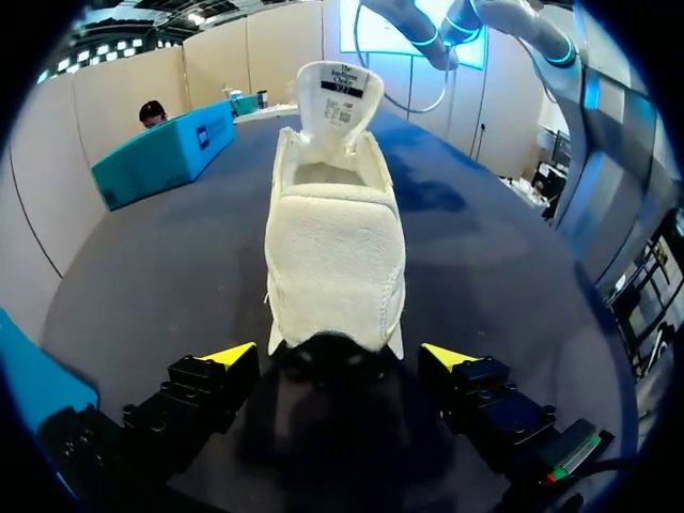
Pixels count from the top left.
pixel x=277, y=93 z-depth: 1.748 m
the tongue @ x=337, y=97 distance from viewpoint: 0.143 m
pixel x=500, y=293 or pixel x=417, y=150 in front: pixel x=500, y=293
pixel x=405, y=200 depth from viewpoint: 0.288 m
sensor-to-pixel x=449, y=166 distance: 0.397 m
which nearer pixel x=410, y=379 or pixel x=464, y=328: pixel x=410, y=379
